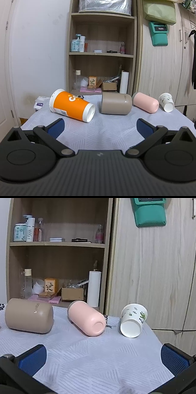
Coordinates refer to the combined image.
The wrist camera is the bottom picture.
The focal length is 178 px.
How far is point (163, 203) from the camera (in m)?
0.603
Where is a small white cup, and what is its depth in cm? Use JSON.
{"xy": [132, 321], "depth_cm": 41.5}
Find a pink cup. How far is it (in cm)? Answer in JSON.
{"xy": [86, 321], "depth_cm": 39.6}
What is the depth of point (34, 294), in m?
0.961
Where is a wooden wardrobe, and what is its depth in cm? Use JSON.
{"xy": [189, 259], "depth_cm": 71.8}
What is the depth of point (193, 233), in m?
0.683
